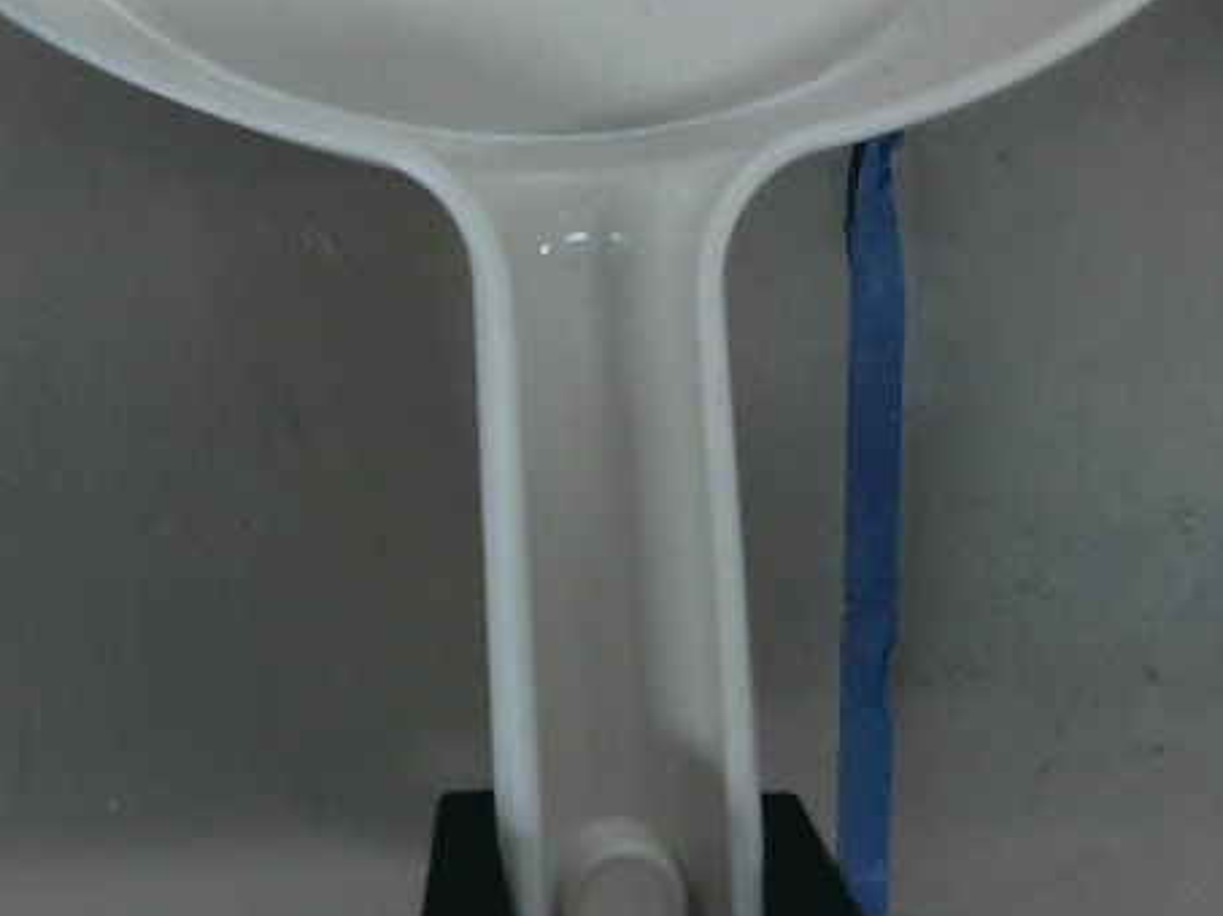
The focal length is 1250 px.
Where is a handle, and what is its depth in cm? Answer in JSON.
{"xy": [614, 560], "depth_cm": 15.1}
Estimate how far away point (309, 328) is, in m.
0.221
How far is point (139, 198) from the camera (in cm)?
21.8
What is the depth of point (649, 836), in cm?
14.5
